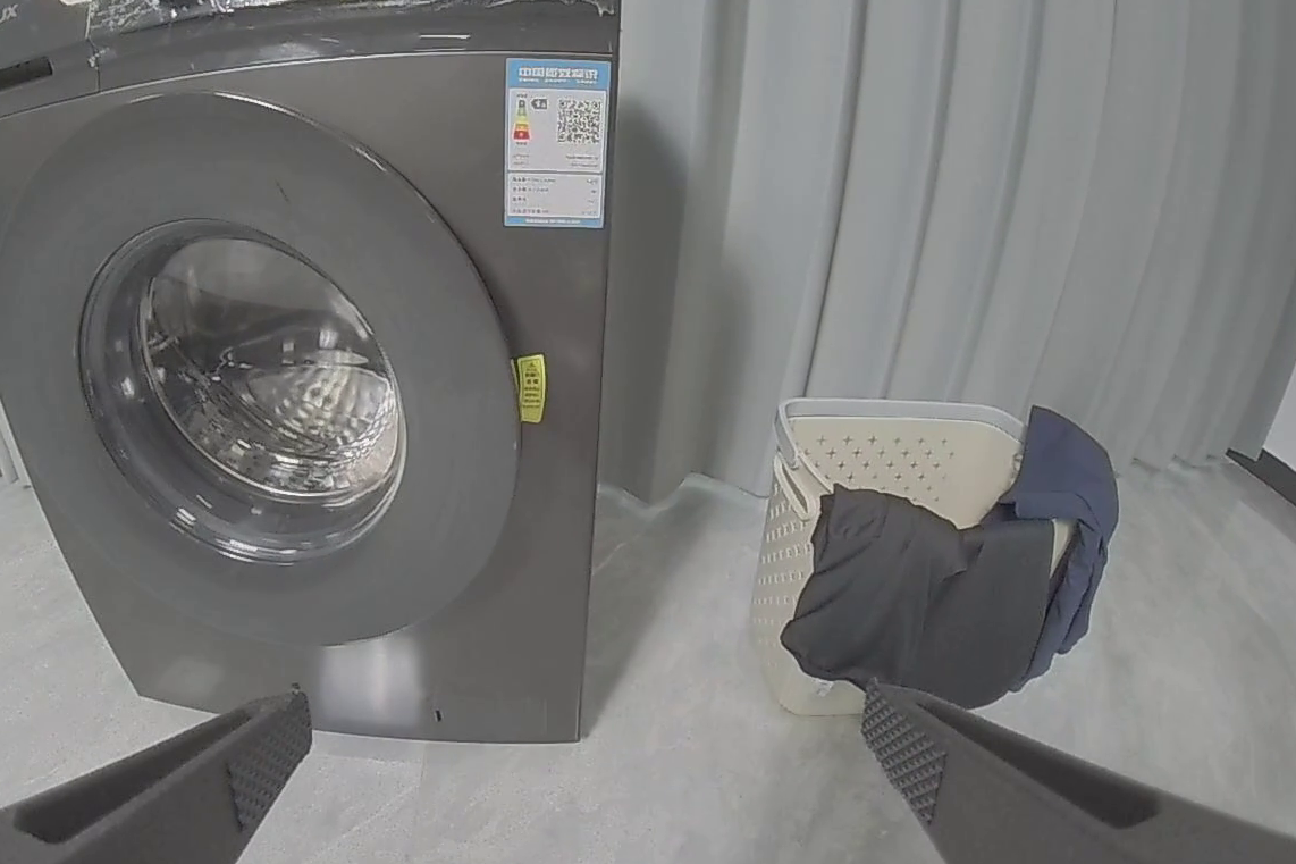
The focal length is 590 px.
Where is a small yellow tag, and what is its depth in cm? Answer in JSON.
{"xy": [533, 388], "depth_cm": 44.6}
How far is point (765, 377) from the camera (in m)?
1.05
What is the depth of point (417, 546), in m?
0.46
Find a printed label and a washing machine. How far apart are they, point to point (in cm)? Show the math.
Printed label: pixel (556, 98), depth ≈ 35.6 cm
Washing machine: pixel (276, 159), depth ≈ 33.3 cm
Gap across the image ≈ 18.1 cm
Depth gap = 35.6 − 33.3 = 2.3 cm
Straight-line distance = √(gap across the image² + depth gap²) = √(18.1² + 2.3²) = 18.2 cm
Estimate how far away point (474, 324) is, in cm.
37.7
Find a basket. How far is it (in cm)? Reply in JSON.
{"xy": [950, 461], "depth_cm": 79.1}
